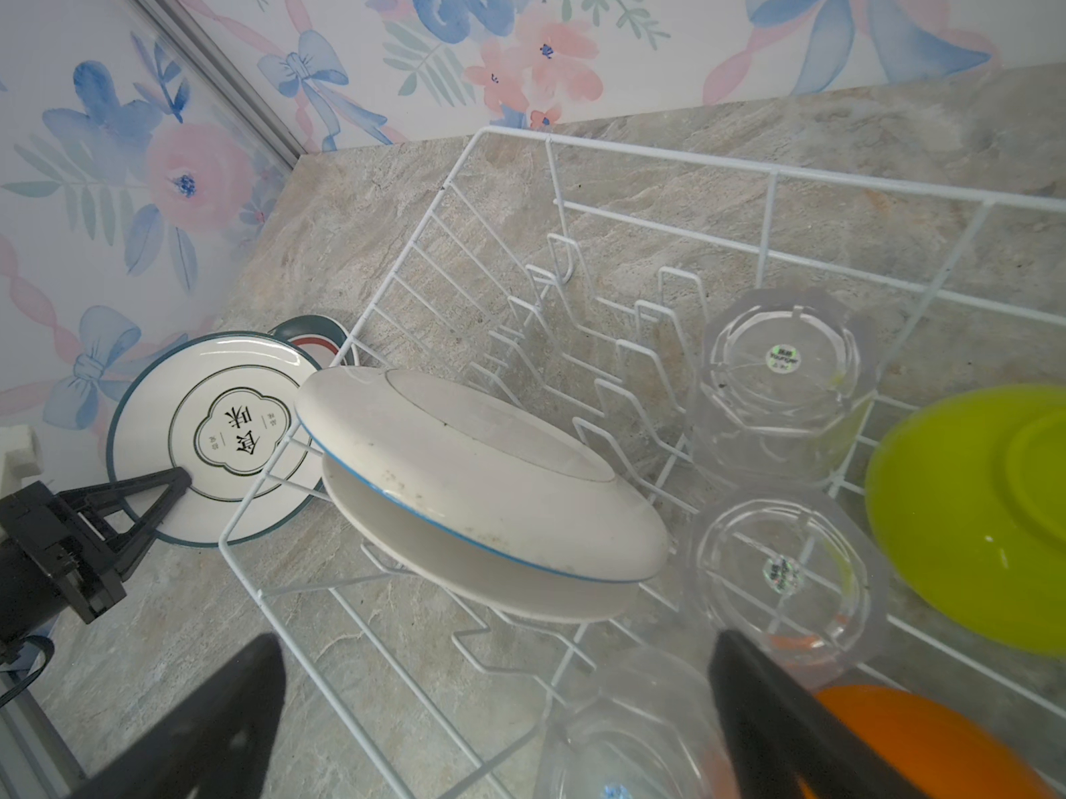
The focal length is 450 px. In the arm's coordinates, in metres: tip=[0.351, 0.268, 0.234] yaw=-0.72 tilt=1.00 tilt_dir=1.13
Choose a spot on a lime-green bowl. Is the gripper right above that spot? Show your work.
Lime-green bowl: at (1030, 515)
Spot straight below the gripper: (634, 650)
Error right in the picture ~ 0.160 m
Error up in the picture ~ 0.042 m
Picture right, in the arm's axes = (cos(yaw), sin(yaw)) = (cos(-0.72), sin(-0.72)) = (0.752, -0.659)
Picture up, in the arm's axes = (-sin(yaw), cos(yaw)) = (0.659, 0.752)
Move = error right * picture right + error up * picture up = 0.160 * (0.752, -0.659) + 0.042 * (0.659, 0.752) = (0.148, -0.074) m
New position = tip + move = (0.351, 0.268) + (0.148, -0.074) = (0.499, 0.194) m
Length of the move = sqrt(0.148**2 + (-0.074)**2) = 0.165 m
Lined up (within 0.02 m)? 0.165 >= 0.02, so no
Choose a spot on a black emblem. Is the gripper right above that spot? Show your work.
Black emblem: at (223, 430)
Spot straight below the gripper: (634, 650)
Error right in the picture ~ -0.336 m
Error up in the picture ~ 0.172 m
Picture right, in the arm's axes = (cos(yaw), sin(yaw)) = (cos(-0.72), sin(-0.72)) = (0.752, -0.659)
Picture up, in the arm's axes = (-sin(yaw), cos(yaw)) = (0.659, 0.752)
Move = error right * picture right + error up * picture up = -0.336 * (0.752, -0.659) + 0.172 * (0.659, 0.752) = (-0.139, 0.351) m
New position = tip + move = (0.351, 0.268) + (-0.139, 0.351) = (0.212, 0.619) m
Length of the move = sqrt((-0.139)**2 + 0.351**2) = 0.378 m
Lined up (within 0.02 m)? 0.378 >= 0.02, so no
